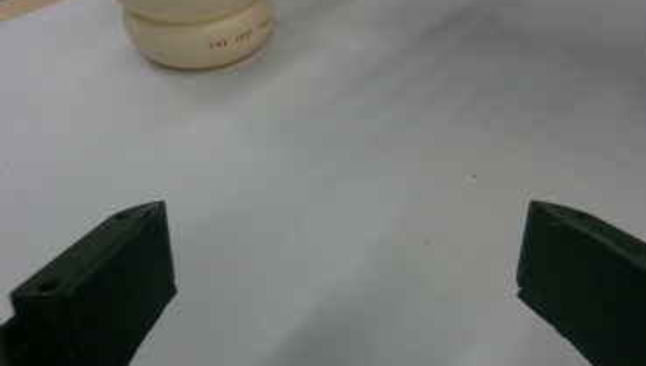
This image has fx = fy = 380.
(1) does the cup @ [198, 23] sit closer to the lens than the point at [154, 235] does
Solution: nope
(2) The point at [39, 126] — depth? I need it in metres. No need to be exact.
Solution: 0.22 metres
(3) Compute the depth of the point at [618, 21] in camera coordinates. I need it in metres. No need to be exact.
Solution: 0.31 metres
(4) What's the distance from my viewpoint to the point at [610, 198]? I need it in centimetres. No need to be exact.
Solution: 20 centimetres
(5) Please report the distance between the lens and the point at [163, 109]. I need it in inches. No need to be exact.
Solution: 9 inches
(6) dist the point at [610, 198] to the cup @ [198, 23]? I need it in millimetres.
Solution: 250 millimetres
